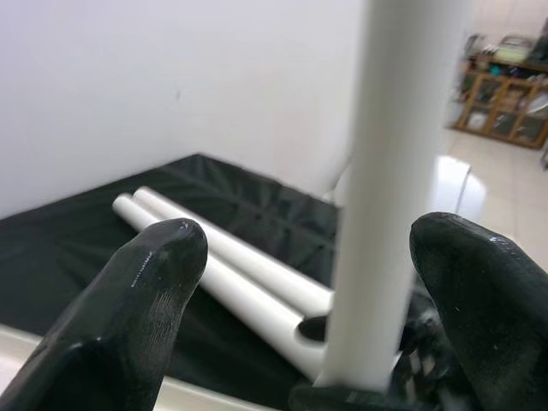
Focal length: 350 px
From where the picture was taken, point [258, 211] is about 0.587 metres away.
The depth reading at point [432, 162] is 0.145 metres.
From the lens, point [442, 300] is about 0.085 metres away.
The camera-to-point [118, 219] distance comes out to 0.498 metres.
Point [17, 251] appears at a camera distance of 0.407 metres.
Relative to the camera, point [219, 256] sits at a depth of 0.427 metres.
